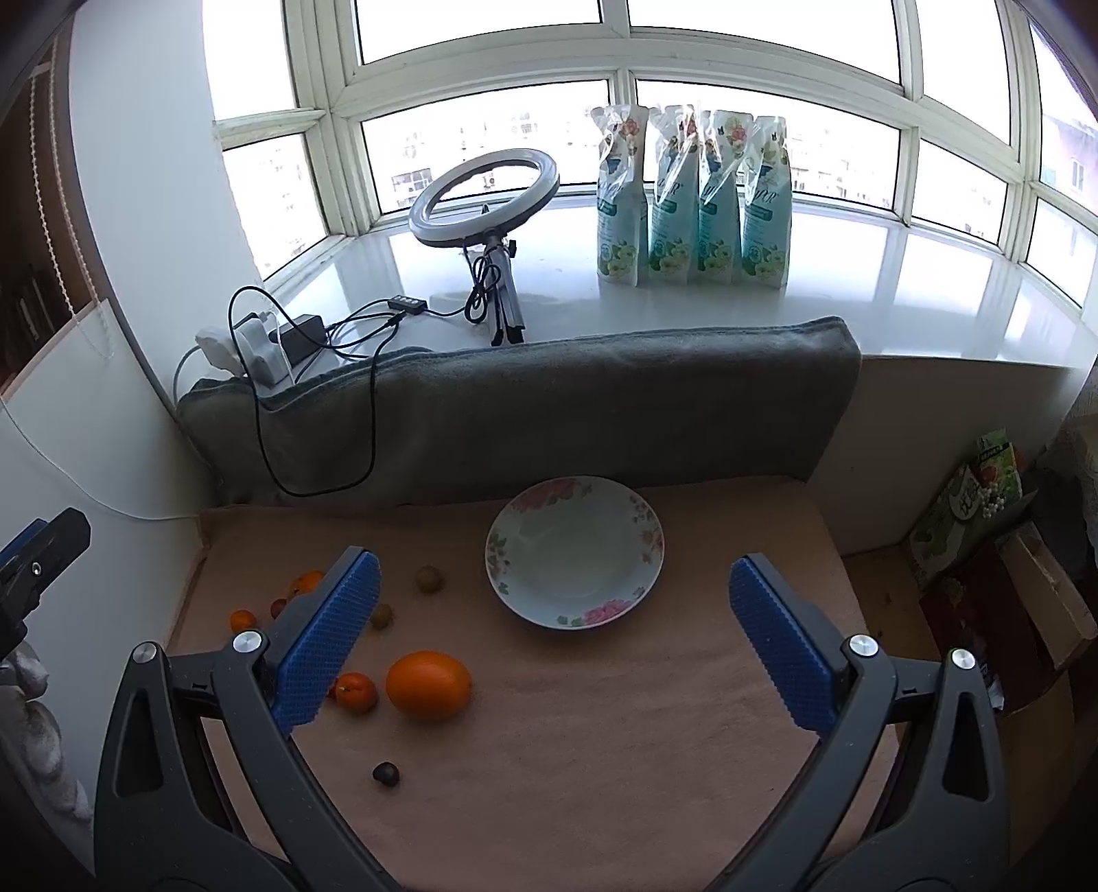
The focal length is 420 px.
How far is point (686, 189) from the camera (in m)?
0.401
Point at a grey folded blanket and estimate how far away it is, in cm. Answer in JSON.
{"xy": [549, 405], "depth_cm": 38.0}
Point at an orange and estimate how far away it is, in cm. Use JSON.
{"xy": [428, 685], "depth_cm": 28.9}
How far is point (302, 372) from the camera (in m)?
0.411
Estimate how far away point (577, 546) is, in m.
0.431
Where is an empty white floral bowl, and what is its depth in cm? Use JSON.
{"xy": [574, 551], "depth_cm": 42.7}
